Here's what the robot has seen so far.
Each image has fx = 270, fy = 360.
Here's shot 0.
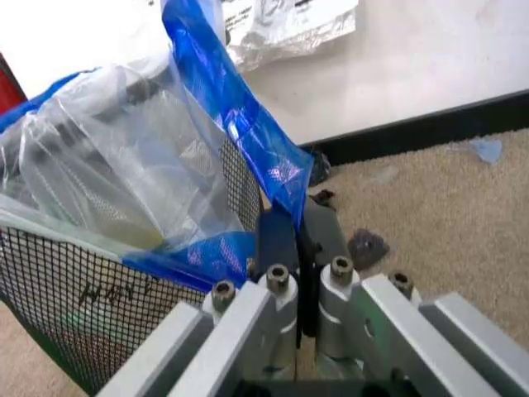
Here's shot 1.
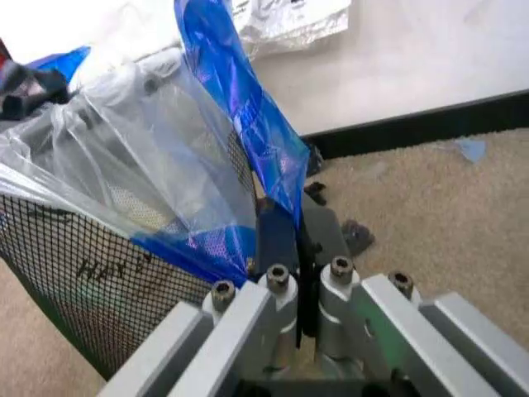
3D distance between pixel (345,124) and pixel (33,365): 66.5 cm
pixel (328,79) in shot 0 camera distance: 51.1 cm
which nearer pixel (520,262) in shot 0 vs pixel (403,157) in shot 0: pixel (520,262) in shot 0
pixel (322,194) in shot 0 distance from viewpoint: 51.6 cm
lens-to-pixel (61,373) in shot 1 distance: 42.0 cm
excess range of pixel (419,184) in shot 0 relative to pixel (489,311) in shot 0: 16.6 cm
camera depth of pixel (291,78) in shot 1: 54.6 cm
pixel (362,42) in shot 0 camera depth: 46.7 cm
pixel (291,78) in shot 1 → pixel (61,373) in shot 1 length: 56.2 cm
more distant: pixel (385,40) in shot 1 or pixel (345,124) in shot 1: pixel (345,124) in shot 1
